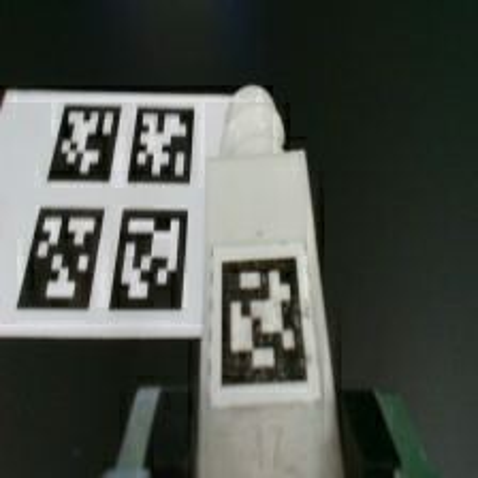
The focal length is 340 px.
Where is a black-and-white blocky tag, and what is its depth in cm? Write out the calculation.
Pixel: (152, 250)
Endpoints: (118, 258), (184, 262)
Span in the image = sqrt((184 - 118)^2 + (262 - 258)^2) = 66 px
Real span ≈ 4.7 cm
Distance = focal length * real span / span in the image = 340 * 4.7 / 66 = 24.2 cm
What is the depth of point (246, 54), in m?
0.32
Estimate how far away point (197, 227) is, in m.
0.25
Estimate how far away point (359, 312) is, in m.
0.23
